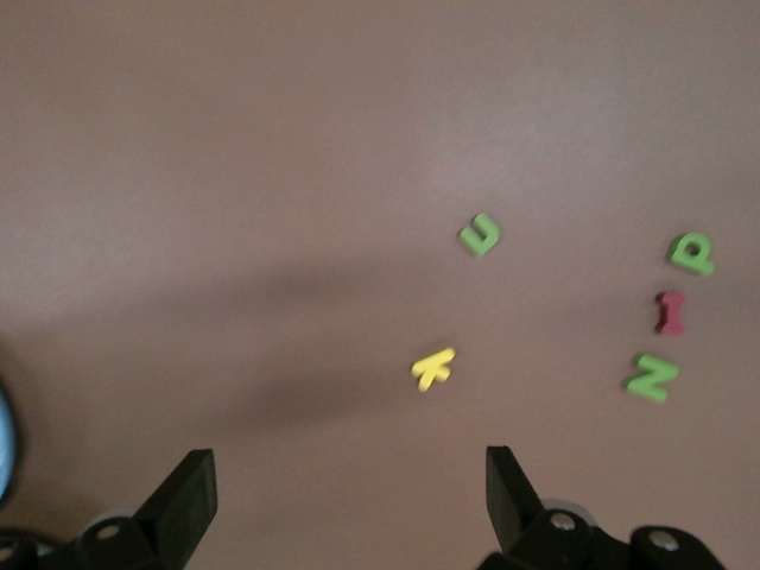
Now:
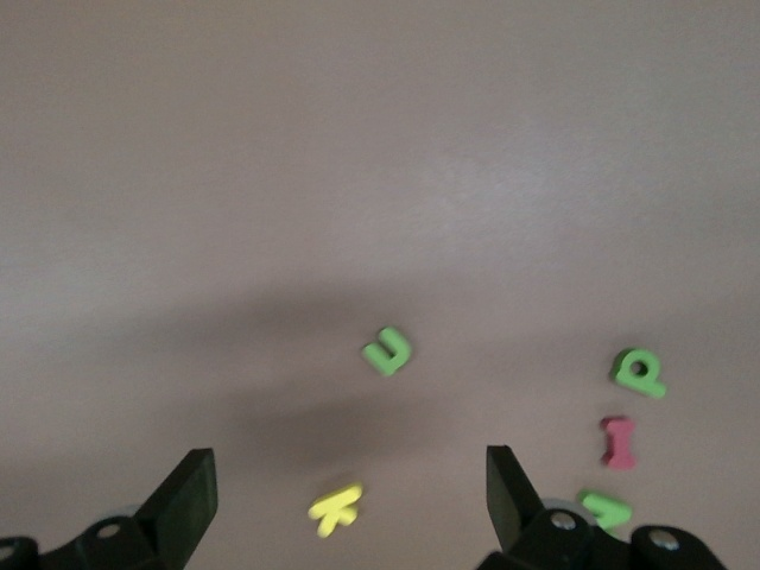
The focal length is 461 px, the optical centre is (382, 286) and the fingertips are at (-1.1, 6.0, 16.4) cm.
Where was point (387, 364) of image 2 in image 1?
[480, 246]
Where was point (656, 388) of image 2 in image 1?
[706, 266]
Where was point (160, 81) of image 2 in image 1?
out of view
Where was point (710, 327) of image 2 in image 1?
[757, 213]
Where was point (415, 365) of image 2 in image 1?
[503, 245]
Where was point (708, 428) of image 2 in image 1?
[748, 300]
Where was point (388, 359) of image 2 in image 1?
[481, 241]
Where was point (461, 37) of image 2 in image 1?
out of view
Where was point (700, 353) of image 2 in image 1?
[745, 236]
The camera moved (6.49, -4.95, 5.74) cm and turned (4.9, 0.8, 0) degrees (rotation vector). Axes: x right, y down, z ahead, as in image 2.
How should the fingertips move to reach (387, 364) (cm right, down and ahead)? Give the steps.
In image 1: (480, 246)
Lens distortion: small
With the camera's turn undone = (480, 246) rotated by (-4.9, -0.8, 0) degrees = (473, 286)
Parallax in x = 473 - 387 = 86 px
Pixels from centre = 473 - 382 = 91 px
Depth = (focal length · move right - pixels from centre · move ahead) / parallax = (461 · 6.49 - 91 · 5.74) / 86 = (2991.89 - 522.34) / 86 = 2469.55 / 86 = 28.7 cm
Right of the camera = (x - centre x) · depth / focal length = (387 - 382) · 28.7 / 461 = 0.3 cm
Down from the camera = (y - centre y) · depth / focal length = (364 - 286) · 28.7 / 461 = 4.9 cm
Offset = (right, down, depth) - fingertips = (0.3, 4.9, 28.7) - (-1.1, 6.0, 16.4) = (1.4, -1.1, 12.3) cm
Between the fingers? no
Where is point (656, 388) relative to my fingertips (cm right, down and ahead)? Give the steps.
In image 1: (706, 266)
Lens distortion: small
With the camera's turn undone = (706, 266) rotated by (-4.9, -0.8, 0) degrees = (696, 305)
Parallax in y = 305 - 388 = -83 px
Pixels from centre = 305 - 286 = 19 px
Depth = (focal length · move down - pixels from centre · move ahead) / parallax = (461 · (-4.95) - 19 · 5.74) / (-83) = (-2281.95 - 109.06) / (-83) = -2391.01 / (-83) = 28.8 cm
Right of the camera ≈ 17.3 cm
Down from the camera ≈ 6.4 cm
Offset = (right, down, depth) - fingertips = (17.3, 6.4, 28.8) - (-1.1, 6.0, 16.4) = (18.4, 0.4, 12.4) cm
Between the fingers? no
